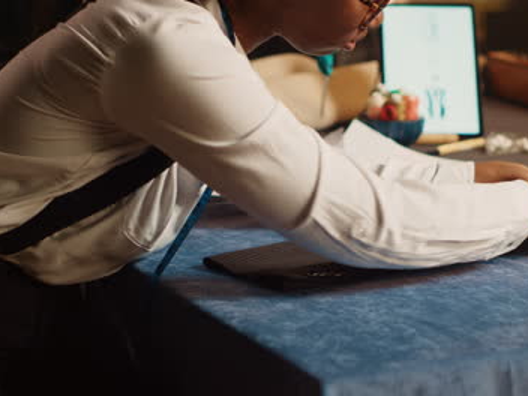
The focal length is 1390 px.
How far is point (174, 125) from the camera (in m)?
1.896
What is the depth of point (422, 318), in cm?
190.1
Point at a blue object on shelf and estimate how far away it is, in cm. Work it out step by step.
Position in the image: (398, 129)
Opposite edges: (360, 120), (422, 132)
Size in pixels = √((422 - 360)² + (132 - 120)²) = 63 px
Physical size ≈ 12.7 cm
Distance from the camera = focal length × physical size / size in pixels = 1390 × 12.7 / 63 = 280.2 cm
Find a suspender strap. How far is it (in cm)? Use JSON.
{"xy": [81, 203], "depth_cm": 201.7}
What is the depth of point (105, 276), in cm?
214.7
